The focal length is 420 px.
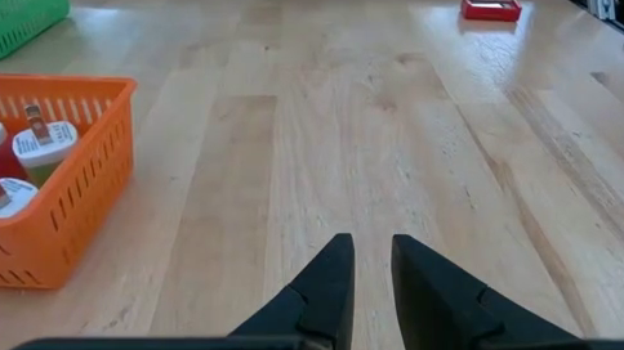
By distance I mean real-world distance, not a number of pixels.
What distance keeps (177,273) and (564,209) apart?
8.33 inches

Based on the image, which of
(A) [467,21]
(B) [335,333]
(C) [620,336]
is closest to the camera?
(B) [335,333]

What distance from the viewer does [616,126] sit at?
29.6cm

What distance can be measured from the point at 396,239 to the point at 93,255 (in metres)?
0.170

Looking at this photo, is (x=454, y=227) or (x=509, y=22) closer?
(x=454, y=227)

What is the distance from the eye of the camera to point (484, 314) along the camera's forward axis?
64mm

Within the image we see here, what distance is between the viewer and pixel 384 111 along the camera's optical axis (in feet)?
1.029

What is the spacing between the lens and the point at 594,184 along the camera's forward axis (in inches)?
9.71

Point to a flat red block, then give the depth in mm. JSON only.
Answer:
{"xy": [491, 8], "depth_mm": 456}

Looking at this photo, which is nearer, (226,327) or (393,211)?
(226,327)

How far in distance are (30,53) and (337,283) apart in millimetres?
434

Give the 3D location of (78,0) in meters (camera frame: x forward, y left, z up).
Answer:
(0.508, 0.279, 0.208)

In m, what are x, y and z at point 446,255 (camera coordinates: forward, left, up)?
(0.207, -0.068, -0.041)

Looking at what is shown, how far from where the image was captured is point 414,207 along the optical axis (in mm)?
233

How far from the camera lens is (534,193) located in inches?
9.50

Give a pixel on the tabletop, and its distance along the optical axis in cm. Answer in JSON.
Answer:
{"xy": [433, 133], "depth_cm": 29.0}

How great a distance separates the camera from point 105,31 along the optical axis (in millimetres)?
436

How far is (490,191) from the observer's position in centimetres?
24.3
